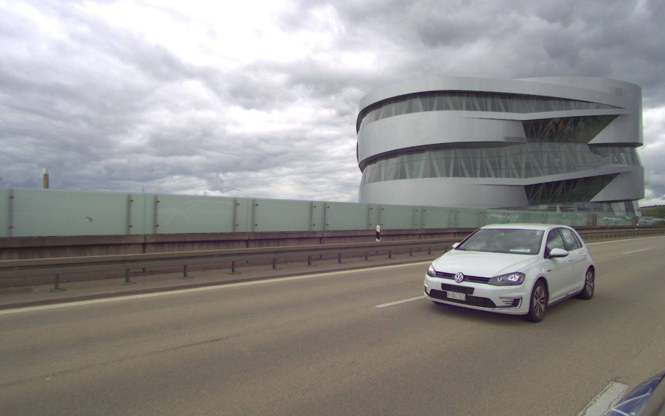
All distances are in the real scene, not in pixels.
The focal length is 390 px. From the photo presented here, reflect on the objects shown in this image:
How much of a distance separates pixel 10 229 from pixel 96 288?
2.31 metres

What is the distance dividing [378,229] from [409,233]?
3.66m

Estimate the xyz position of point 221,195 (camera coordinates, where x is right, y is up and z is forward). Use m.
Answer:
(-3.19, 0.34, 11.05)

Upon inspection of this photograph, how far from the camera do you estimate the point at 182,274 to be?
30.6ft

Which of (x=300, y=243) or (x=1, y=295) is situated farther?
(x=300, y=243)

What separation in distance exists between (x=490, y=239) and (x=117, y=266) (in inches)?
310

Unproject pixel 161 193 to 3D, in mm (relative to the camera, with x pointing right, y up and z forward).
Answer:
(-4439, 370, 9883)

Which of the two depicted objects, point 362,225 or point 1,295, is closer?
point 1,295

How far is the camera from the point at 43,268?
7061mm

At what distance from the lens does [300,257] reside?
1304cm

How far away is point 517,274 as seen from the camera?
20.0 ft

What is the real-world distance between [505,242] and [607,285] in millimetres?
3194

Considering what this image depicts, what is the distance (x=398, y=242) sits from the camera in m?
14.6

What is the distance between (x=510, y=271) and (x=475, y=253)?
72 centimetres

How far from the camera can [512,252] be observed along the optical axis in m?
6.48

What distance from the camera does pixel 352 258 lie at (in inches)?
544

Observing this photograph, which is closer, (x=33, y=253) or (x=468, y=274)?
(x=468, y=274)

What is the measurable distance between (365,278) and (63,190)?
7.22 meters

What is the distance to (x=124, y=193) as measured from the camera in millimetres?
9231

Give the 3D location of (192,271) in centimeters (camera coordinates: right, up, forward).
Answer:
(-368, -159, 1001)

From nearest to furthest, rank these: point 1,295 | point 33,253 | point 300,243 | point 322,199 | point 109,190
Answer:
1. point 1,295
2. point 33,253
3. point 109,190
4. point 300,243
5. point 322,199

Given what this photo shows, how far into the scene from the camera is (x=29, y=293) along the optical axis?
6.87 m

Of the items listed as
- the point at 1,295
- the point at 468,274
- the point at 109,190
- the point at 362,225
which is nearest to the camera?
the point at 468,274
